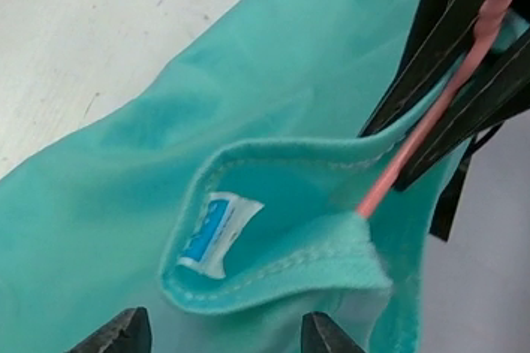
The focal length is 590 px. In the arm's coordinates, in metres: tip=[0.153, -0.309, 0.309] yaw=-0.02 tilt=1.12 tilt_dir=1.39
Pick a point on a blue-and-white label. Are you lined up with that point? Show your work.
Blue-and-white label: pixel (219, 229)
Where the gripper would land if it went straight down: (217, 325)
Gap right in the picture ≈ 0.001 m
Gap up in the picture ≈ 0.026 m
Picture right, in the arm's axes = (cos(yaw), sin(yaw)) = (cos(-0.02), sin(-0.02)) = (1.000, -0.020)
Picture up, in the arm's axes = (-sin(yaw), cos(yaw)) = (0.020, 1.000)
Move = gap right × picture right + gap up × picture up = 0.001 × (1.000, -0.020) + 0.026 × (0.020, 1.000) = (0.002, 0.026) m
New position = tip + move = (0.153, -0.309) + (0.002, 0.026) = (0.155, -0.283) m
Distance to move = √(0.002² + 0.026²) = 0.026 m
Lined up (within 0.02 m)? 0.026 ≥ 0.02, so no
